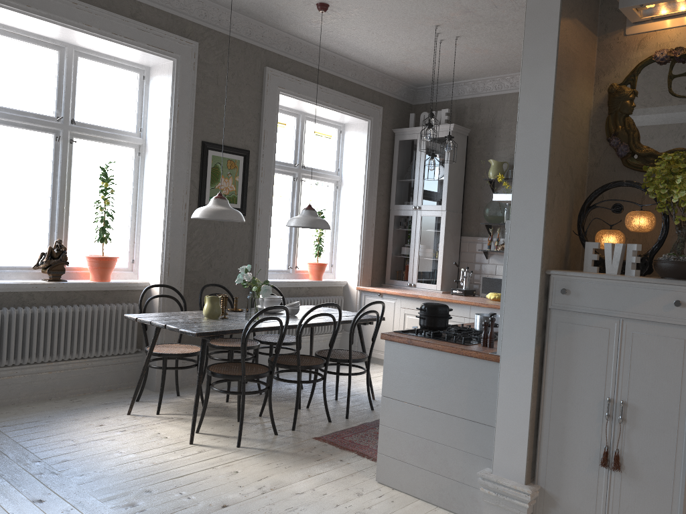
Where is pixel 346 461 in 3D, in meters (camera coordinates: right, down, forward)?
(-0.14, 1.27, 3.68)

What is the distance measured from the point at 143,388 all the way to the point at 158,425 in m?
0.64

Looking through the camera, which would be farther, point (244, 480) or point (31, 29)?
point (31, 29)

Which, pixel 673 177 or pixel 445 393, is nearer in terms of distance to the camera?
pixel 673 177

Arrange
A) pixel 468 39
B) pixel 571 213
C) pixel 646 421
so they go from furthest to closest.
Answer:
pixel 468 39 → pixel 571 213 → pixel 646 421

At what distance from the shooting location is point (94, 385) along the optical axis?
15.8 ft

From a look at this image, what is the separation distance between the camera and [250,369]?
409 cm

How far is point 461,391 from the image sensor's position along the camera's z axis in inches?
120

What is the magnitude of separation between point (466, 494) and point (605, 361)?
1.02m

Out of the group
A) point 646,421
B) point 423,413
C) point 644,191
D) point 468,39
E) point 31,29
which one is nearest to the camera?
point 646,421

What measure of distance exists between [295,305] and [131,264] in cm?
156

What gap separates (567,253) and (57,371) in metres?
3.85

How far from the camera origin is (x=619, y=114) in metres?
2.95

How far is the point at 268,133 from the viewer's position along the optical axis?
5.72m

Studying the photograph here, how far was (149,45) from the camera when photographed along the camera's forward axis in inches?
186

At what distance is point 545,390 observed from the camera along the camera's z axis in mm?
2743

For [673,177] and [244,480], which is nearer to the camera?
[673,177]

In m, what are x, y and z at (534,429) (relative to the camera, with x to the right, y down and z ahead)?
(0.78, 0.81, 2.78)

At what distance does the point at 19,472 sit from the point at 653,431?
125 inches

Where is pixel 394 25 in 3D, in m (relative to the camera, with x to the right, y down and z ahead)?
(0.23, -2.05, 5.25)

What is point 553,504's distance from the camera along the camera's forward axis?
8.87 feet

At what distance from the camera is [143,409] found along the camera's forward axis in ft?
14.6

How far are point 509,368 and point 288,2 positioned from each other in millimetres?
3612
